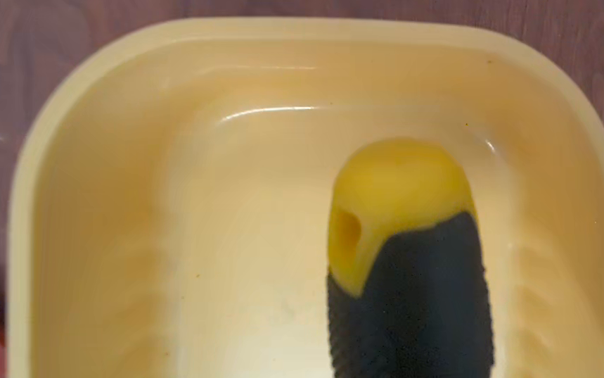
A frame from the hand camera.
| camera proximity the spot at pixel [92, 105] vs the spot at pixel [309, 164] | The spot at pixel [92, 105]. |
| the spot at pixel [547, 134] distance from viewpoint | 142 millimeters. |
| distance camera to the spot at pixel [259, 62] | 153 millimeters. |
| depth reading for the spot at pixel [268, 359] | 200 millimeters. |
| camera depth of the spot at pixel [180, 151] | 194 millimeters. |
| the spot at pixel [316, 31] range from camera | 131 millimeters. |
